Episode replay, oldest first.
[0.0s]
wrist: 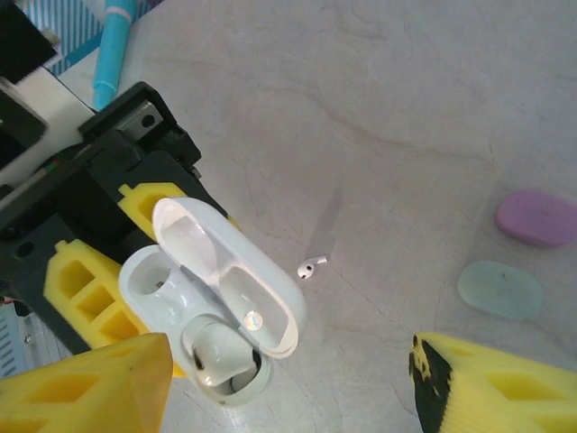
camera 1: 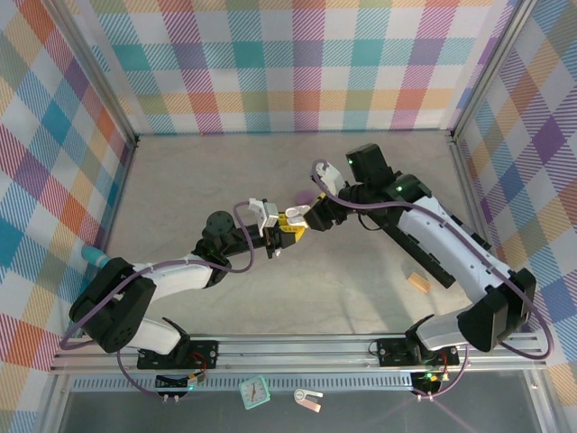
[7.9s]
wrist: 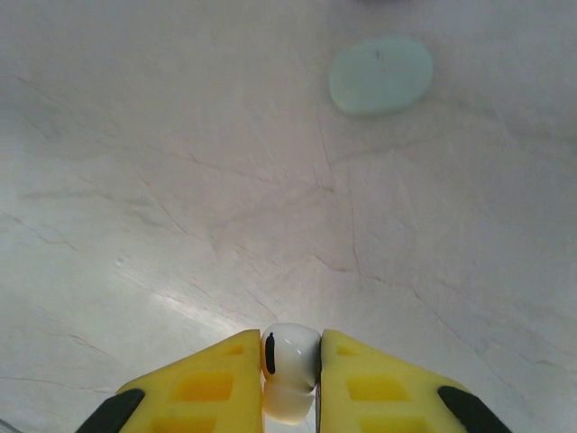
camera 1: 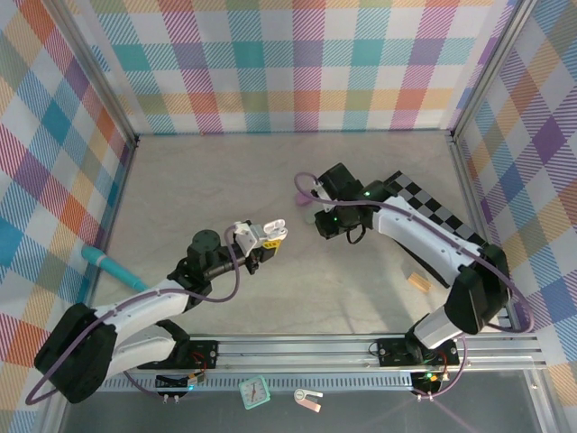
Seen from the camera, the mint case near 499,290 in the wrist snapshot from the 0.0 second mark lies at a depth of 0.28 m.
